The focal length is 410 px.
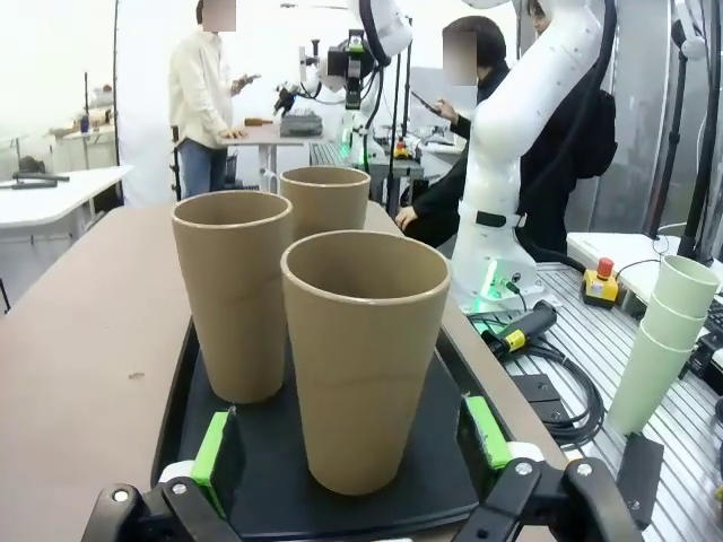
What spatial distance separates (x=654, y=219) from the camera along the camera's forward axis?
41.66 inches

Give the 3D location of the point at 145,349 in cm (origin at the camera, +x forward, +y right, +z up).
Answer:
(37.4, -21.7, -7.6)

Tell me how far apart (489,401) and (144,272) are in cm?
47.2

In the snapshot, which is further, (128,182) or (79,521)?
(128,182)

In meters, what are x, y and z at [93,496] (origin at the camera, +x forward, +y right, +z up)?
(0.214, -0.187, -0.156)

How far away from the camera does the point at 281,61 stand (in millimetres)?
2687

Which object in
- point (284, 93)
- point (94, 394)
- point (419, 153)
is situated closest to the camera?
point (94, 394)

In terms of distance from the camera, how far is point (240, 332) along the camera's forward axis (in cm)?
28.1

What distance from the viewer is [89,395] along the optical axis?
30.3cm

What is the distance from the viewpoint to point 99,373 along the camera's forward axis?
0.33m

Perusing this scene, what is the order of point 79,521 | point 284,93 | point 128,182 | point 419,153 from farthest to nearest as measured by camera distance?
1. point 128,182
2. point 419,153
3. point 284,93
4. point 79,521

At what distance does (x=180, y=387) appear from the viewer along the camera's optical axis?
31.4cm

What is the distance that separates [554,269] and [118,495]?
3.503ft

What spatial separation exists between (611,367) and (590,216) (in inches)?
130.76

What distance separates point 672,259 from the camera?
42.1 cm

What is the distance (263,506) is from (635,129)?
11.218ft

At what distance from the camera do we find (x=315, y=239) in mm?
231

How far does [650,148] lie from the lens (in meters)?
2.40

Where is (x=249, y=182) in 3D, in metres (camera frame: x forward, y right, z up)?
(2.965, -0.827, 0.701)

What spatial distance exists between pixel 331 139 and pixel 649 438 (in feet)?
6.59

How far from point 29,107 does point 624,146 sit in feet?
19.23

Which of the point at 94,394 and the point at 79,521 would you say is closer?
the point at 79,521

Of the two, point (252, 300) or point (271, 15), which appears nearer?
point (252, 300)
